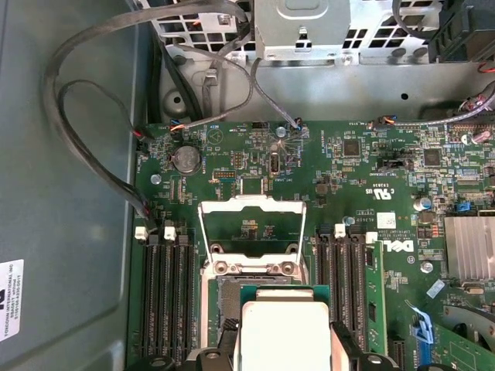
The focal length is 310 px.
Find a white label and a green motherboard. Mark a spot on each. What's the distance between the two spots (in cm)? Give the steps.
White label: pixel (11, 270), depth ≈ 12.1 cm
Green motherboard: pixel (390, 185), depth ≈ 22.2 cm
Difference in the image plane ≈ 20.0 cm
Depth difference = 22.2 - 12.1 = 10.1 cm
Straight-line distance = √(difference in the image plane² + depth difference²) = √(20.0² + 10.1²) = 22.4 cm
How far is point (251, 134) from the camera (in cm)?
23.2
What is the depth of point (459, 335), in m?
0.17
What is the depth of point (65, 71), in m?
0.15
